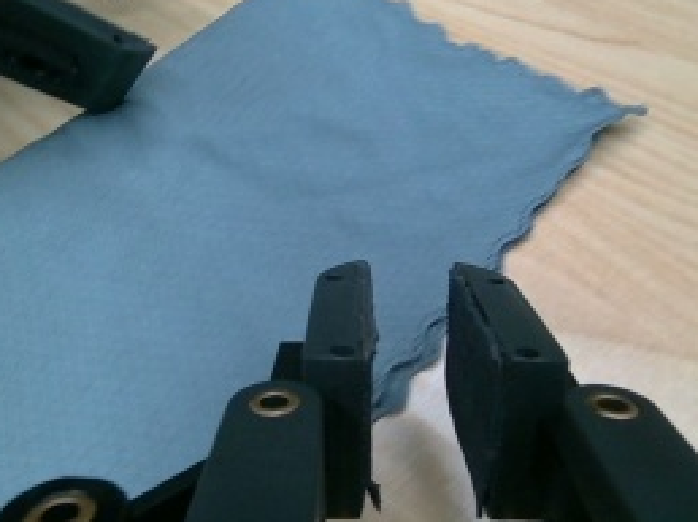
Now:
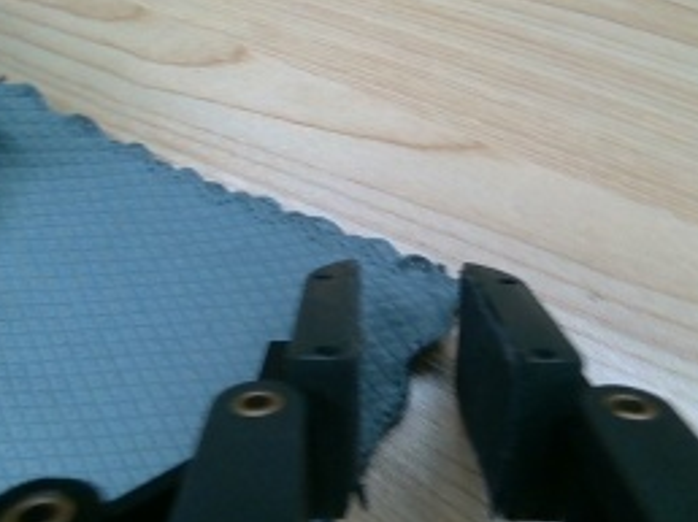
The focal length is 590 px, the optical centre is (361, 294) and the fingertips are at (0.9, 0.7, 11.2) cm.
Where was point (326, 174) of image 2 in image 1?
[526, 46]
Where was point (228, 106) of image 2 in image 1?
[456, 3]
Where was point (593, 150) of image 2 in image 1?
out of view
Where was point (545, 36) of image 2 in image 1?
out of view
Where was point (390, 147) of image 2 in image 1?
[571, 37]
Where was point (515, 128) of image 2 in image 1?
[664, 35]
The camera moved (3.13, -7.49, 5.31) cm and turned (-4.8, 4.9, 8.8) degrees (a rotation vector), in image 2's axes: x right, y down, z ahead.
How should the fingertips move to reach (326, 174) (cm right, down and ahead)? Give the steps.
Match in image 1: (526, 46)
Lens distortion: small
With the camera's turn undone = (526, 46) rotated by (4.8, -4.9, -8.8) degrees = (434, -29)
Shift in y = -29 − 174 = -203 px
Pixels from centre = -29 − 294 = -323 px
Depth = (focal length × move down − pixels from centre × move ahead) / shift = (590 × (-7.49) − (-323) × 5.31) / (-203) = (-4419.1 − (-1715.13)) / (-203) = -2703.97 / (-203) = 13.3 cm
Right of the camera = (x − centre x) × depth / focal length = (326 − 361) × 13.3 / 590 = -0.8 cm
Down from the camera = (y − centre y) × depth / focal length = (174 − 294) × 13.3 / 590 = -2.7 cm
From the fingertips = (right, down, depth) − fingertips = (-0.8, -2.7, 13.3) − (0.9, 0.7, 11.2) = (-1.7, -3.4, 2.1) cm
Between the fingers? no
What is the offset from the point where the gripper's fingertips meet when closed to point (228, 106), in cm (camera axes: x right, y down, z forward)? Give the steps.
Match in image 1: (456, 3)
Lens distortion: small
With the camera's turn undone = (456, 3) rotated by (4.8, -4.9, -8.8) degrees = (357, -67)
Shift in y = -67 − 106 = -173 px
Pixels from centre = -67 − 294 = -361 px
Depth = (focal length × move down − pixels from centre × move ahead) / shift = (590 × (-7.49) − (-361) × 5.31) / (-173) = (-4419.1 − (-1916.91)) / (-173) = -2502.19 / (-173) = 14.5 cm
Right of the camera = (x − centre x) × depth / focal length = (228 − 361) × 14.5 / 590 = -3.3 cm
Down from the camera = (y − centre y) × depth / focal length = (106 − 294) × 14.5 / 590 = -4.6 cm
From the fingertips = (right, down, depth) − fingertips = (-3.3, -4.6, 14.5) − (0.9, 0.7, 11.2) = (-4.2, -5.3, 3.3) cm
Between the fingers? no
